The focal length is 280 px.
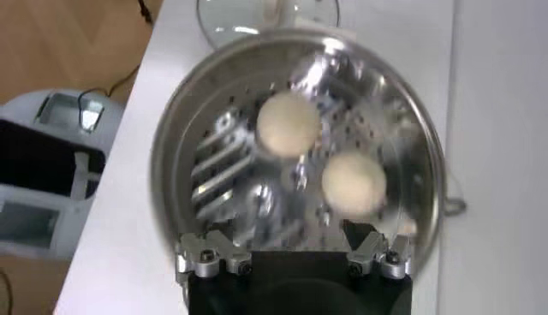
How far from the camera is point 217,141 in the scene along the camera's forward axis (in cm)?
34.6

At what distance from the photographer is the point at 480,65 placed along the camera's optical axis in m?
0.584

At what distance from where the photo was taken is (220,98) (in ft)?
1.163

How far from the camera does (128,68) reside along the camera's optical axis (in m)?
1.250

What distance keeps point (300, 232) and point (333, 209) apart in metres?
0.048

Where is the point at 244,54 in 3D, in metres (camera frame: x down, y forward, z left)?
(-0.114, 0.305, 0.036)

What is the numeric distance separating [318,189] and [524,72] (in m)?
0.590

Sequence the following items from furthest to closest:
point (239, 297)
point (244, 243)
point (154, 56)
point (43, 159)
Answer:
point (43, 159) > point (154, 56) > point (244, 243) > point (239, 297)

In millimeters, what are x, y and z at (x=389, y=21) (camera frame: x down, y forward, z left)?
(-291, 592, -238)

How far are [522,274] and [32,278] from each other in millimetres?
1434

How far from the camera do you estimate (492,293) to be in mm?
490

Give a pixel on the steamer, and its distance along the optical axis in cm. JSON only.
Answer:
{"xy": [163, 162], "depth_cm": 27.5}

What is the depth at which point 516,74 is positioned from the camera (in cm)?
59.6

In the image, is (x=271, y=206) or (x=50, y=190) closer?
(x=271, y=206)

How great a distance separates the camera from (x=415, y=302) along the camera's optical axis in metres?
0.469

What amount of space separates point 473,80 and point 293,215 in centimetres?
50.8

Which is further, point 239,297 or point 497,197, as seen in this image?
point 497,197

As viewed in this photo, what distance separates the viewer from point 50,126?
3.169 feet
